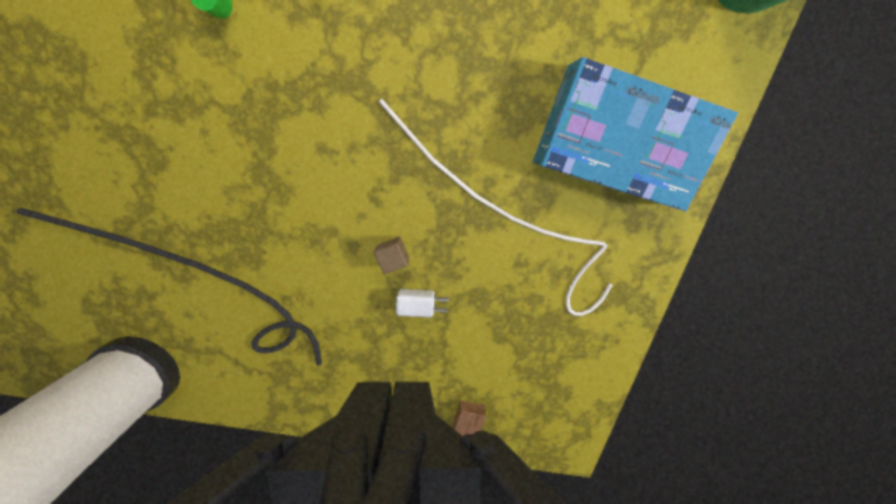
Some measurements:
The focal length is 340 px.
Which one is less far from the gripper tips: the block at column 469, row 417 or the box at column 632, row 133?
(A) the box
(B) the block
Answer: (A) the box
does the gripper's pointing line pass within 3 centimeters of the block at column 391, row 255
(A) No
(B) Yes
Answer: (A) No
In the approach direction, what's the distance between the fingertips and the block at column 391, row 255?
(A) 35 centimeters
(B) 24 centimeters
Answer: (B) 24 centimeters
Does reaching the spot at column 192, row 268 mean moving the hand left or right?
(A) right
(B) left
Answer: (B) left
Which direction, left or right, aligns the end effector with the spot at column 133, row 245?
(A) right
(B) left
Answer: (B) left
How far do the fingertips need to slide left or right to match up with the spot at column 304, row 367?
(A) 15 centimeters to the right
(B) 15 centimeters to the left
Answer: (B) 15 centimeters to the left
How far to go forward till I'm level with the spot at column 192, row 268?
(A) 18 centimeters
(B) 27 centimeters
(C) 59 centimeters
(D) 40 centimeters
Answer: (B) 27 centimeters
How far ahead along the tool axis is the charger from the TCP?
(A) 50 centimeters
(B) 25 centimeters
(C) 103 centimeters
(D) 12 centimeters
Answer: (B) 25 centimeters
